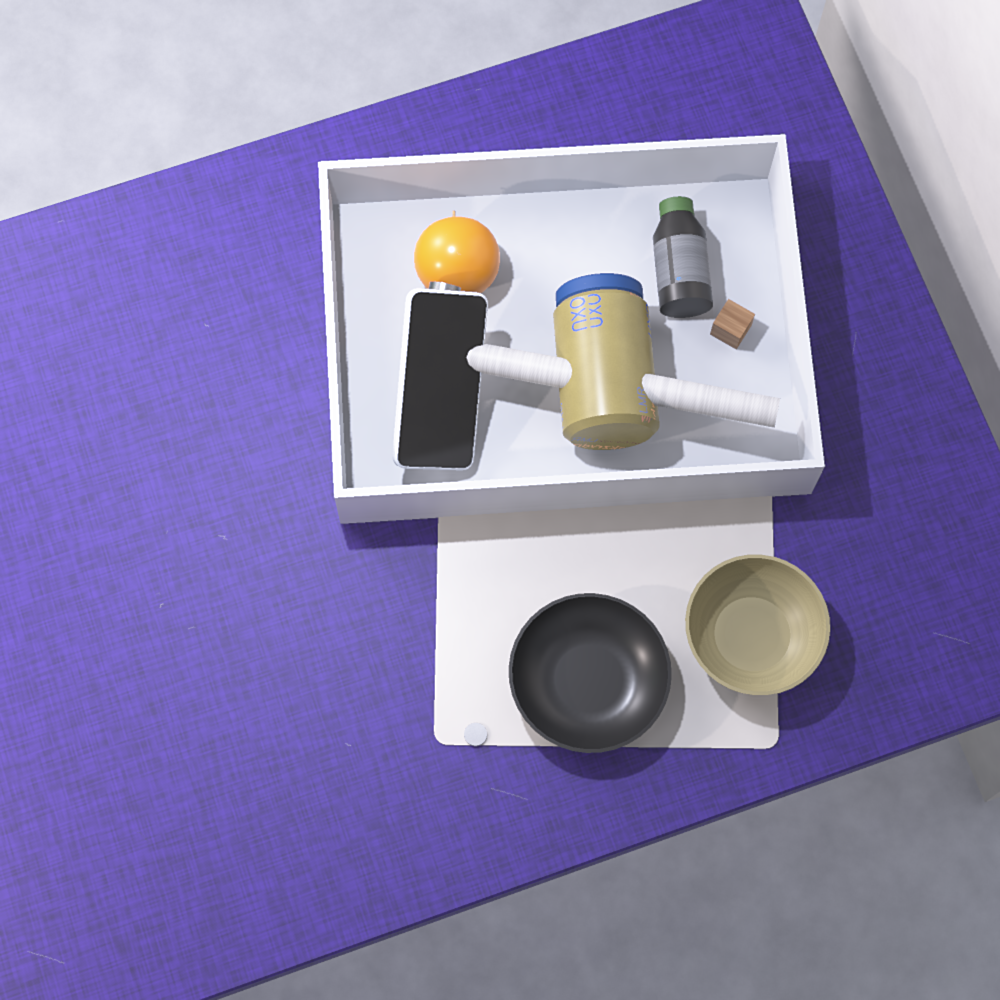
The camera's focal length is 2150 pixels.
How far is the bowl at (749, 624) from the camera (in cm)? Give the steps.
True size ~ 11.7 cm
Opposite edges: (685, 624), (829, 624)
Size in pixels = 829 - 685 = 144 px
Depth = focal length * true size / size in pixels = 2150 * 11.7 / 144 = 174.7 cm
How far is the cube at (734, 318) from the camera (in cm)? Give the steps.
True size ~ 3.4 cm
Opposite edges: (722, 341), (742, 307)
Size in pixels = sqrt((742 - 722)**2 + (341 - 307)**2) = 39 px
Depth = focal length * true size / size in pixels = 2150 * 3.4 / 39 = 187.4 cm
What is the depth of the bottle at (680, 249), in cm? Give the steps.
True size ~ 10.6 cm
Opposite edges: (675, 196), (687, 317)
Size in pixels = sqrt((687 - 675)**2 + (317 - 196)**2) = 122 px
Depth = focal length * true size / size in pixels = 2150 * 10.6 / 122 = 186.8 cm
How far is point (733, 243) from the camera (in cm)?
188.9
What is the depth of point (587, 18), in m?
2.743
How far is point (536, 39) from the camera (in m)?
2.734
